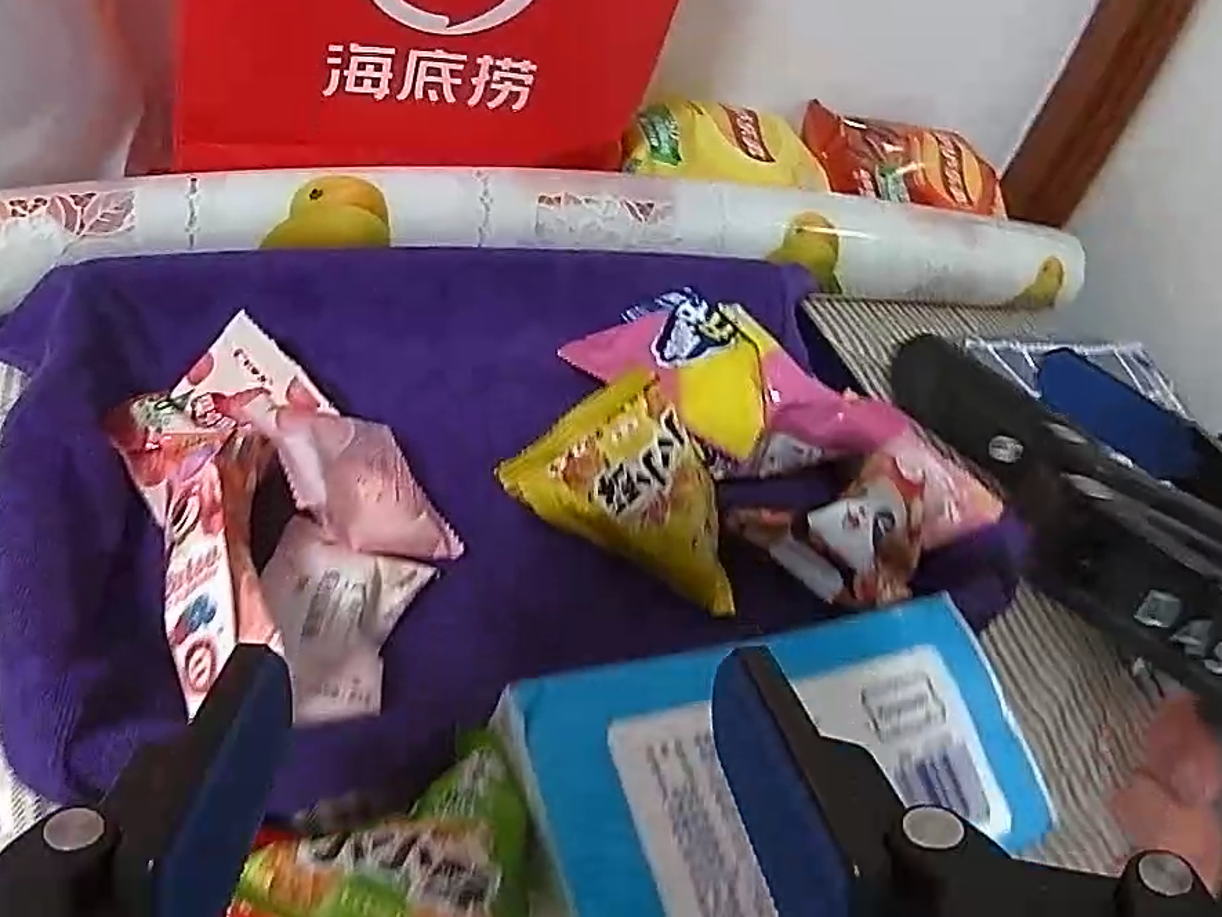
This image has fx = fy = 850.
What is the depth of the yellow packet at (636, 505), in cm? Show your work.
True span ≈ 8.9 cm
Opposite edges: (565, 414), (723, 614)
Span in pixels = √((723 − 565)² + (614 − 414)²) = 255 px
Depth = focal length × true span ÷ span in pixels = 850 × 8.9 ÷ 255 = 29.7 cm
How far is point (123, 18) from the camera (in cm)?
33.4
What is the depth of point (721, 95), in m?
0.530
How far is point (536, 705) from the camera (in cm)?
19.7
